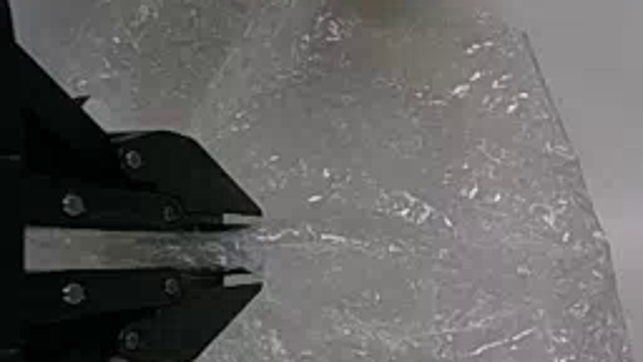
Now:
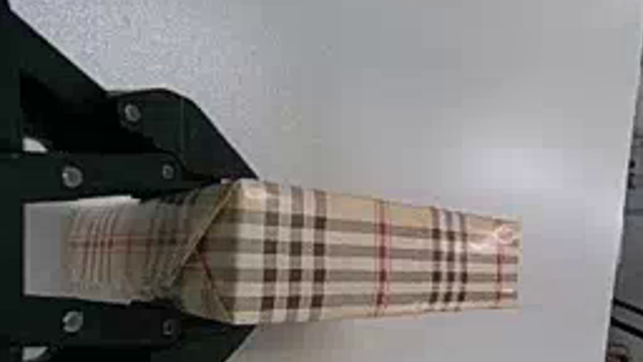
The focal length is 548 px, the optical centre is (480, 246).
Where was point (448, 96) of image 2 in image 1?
out of view
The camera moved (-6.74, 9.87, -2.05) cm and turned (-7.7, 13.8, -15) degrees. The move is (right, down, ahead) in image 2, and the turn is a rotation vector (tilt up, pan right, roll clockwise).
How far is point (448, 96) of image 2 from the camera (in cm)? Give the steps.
Match in image 1: out of view, so can't triangulate
Depth ~ 31.2 cm
